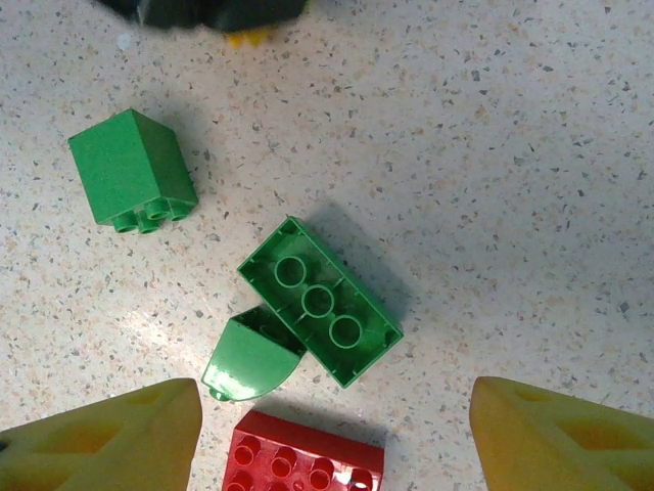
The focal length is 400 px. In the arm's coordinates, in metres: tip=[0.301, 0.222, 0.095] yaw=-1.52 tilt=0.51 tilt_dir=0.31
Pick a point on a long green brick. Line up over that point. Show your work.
Long green brick: pixel (320, 303)
Spot straight below the gripper: (357, 343)
Offset right in the picture ≈ -0.016 m
Offset up in the picture ≈ 0.015 m
Picture right, in the arm's axes = (cos(yaw), sin(yaw)) = (cos(-1.52), sin(-1.52)) = (0.051, -0.999)
Picture up, in the arm's axes = (-sin(yaw), cos(yaw)) = (0.999, 0.051)
Move = offset right × picture right + offset up × picture up = -0.016 × (0.051, -0.999) + 0.015 × (0.999, 0.051) = (0.014, 0.017) m
Goal = tip + move = (0.301, 0.222) + (0.014, 0.017) = (0.315, 0.239) m
Length of the move = √(0.014² + 0.017²) = 0.022 m
Lined up to begin with (within 0.02 m)? 0.022 ≥ 0.02, so no
